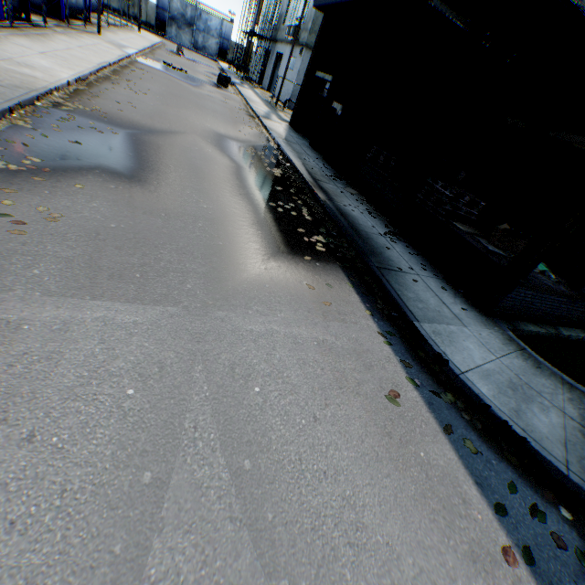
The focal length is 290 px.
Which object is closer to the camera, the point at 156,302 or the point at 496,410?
the point at 156,302

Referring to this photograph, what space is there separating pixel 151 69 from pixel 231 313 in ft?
69.2

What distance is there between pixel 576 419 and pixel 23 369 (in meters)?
7.56

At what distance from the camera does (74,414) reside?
2469 mm

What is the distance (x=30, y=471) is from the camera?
2.10 m

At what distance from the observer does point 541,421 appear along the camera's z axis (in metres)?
4.43

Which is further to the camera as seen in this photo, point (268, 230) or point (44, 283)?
point (268, 230)

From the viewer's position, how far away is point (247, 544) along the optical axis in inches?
87.7

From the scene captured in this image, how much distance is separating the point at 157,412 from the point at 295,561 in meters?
1.66

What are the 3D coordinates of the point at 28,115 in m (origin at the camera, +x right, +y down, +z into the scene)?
(-5.94, -3.98, 6.59)

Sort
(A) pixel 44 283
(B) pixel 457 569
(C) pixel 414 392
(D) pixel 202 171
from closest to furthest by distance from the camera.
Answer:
(B) pixel 457 569 → (A) pixel 44 283 → (C) pixel 414 392 → (D) pixel 202 171

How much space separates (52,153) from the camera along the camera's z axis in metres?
5.72

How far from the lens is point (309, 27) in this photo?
24.7m

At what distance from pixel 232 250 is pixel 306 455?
3.63m

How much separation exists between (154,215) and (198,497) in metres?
4.62

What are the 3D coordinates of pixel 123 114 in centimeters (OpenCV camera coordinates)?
(-530, -558, 919)

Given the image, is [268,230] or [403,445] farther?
[268,230]

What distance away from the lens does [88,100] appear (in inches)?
355

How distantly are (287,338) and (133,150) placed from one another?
21.5 ft

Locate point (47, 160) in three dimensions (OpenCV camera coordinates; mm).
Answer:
(-4555, -2461, 5449)

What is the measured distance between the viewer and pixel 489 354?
5.46 metres

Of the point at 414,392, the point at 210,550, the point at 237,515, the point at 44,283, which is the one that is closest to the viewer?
the point at 210,550

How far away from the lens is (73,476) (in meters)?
2.16
